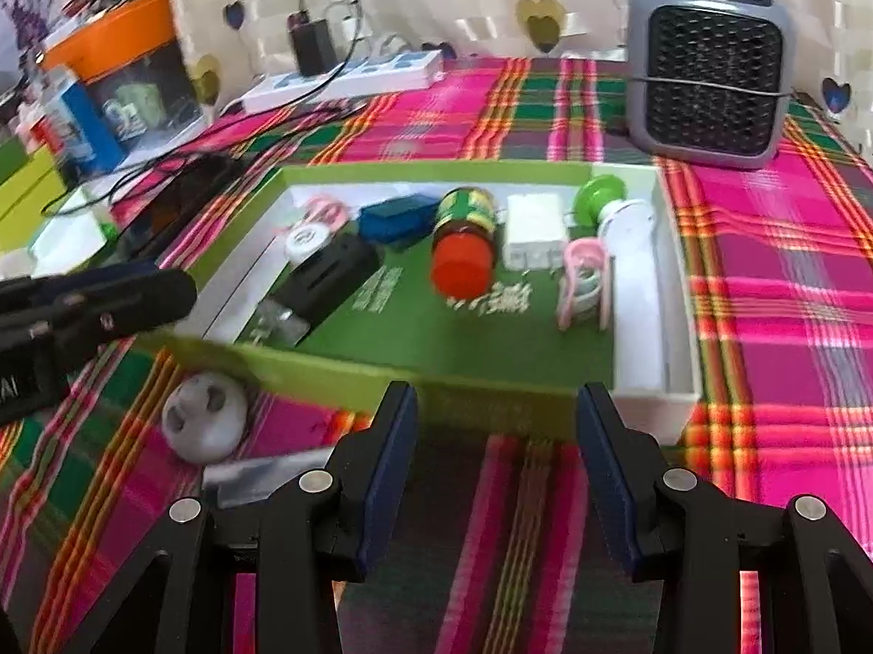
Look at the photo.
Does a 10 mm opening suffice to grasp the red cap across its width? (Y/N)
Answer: N
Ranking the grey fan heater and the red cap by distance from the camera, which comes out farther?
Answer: the grey fan heater
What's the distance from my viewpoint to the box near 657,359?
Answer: about 182 mm
